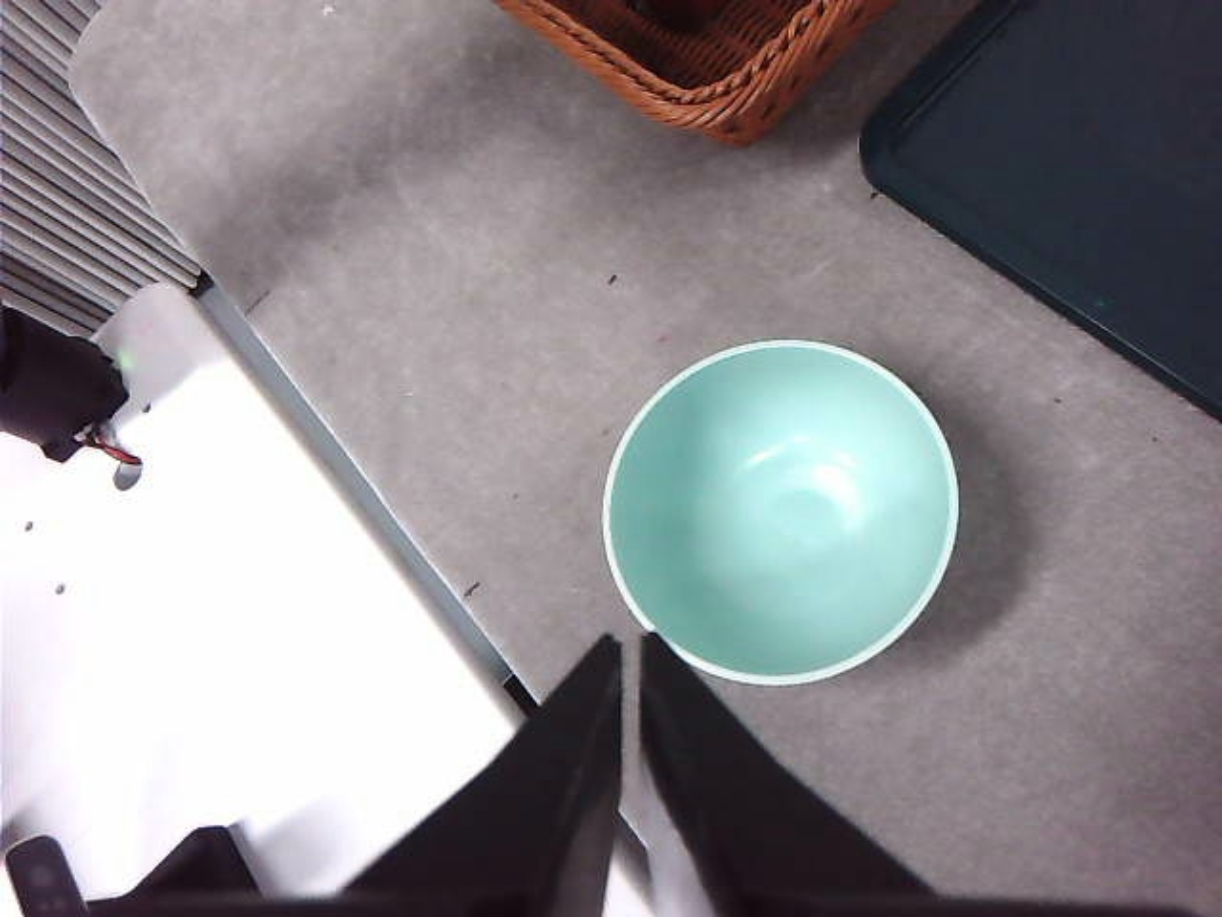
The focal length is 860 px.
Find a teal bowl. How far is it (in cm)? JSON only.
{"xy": [783, 491], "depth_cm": 34.5}
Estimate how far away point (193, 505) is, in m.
0.444
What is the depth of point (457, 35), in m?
0.493
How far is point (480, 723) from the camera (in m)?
0.357
